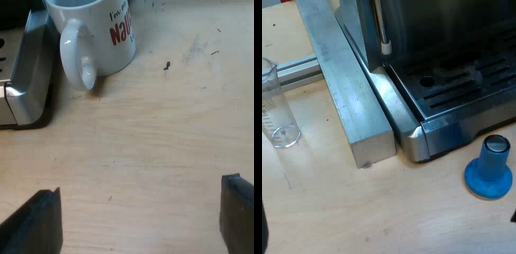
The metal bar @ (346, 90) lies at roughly 41.4 cm from the camera.
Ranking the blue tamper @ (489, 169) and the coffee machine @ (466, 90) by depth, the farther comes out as the coffee machine.
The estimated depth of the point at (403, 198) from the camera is 36.3 cm.
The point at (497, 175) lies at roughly 33.6 cm from the camera.
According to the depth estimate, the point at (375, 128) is 36.7 cm from the camera.
